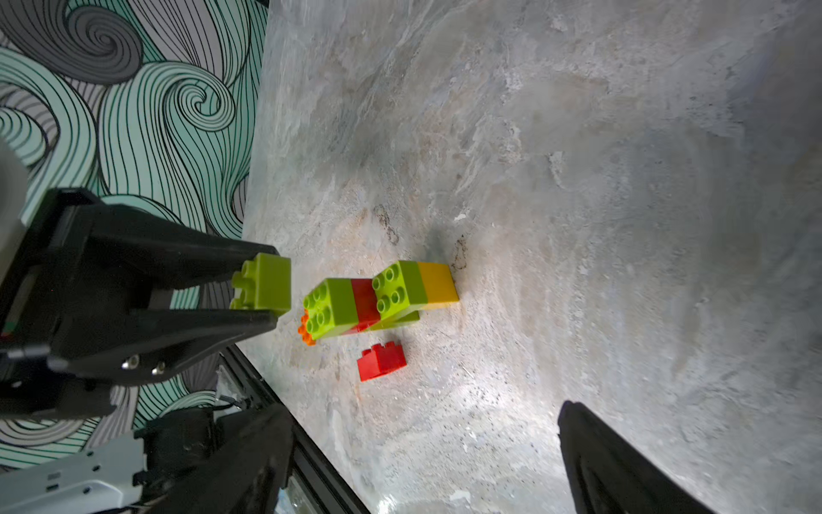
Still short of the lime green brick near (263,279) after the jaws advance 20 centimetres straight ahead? No
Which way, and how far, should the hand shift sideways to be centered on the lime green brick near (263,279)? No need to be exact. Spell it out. Left: ten centimetres
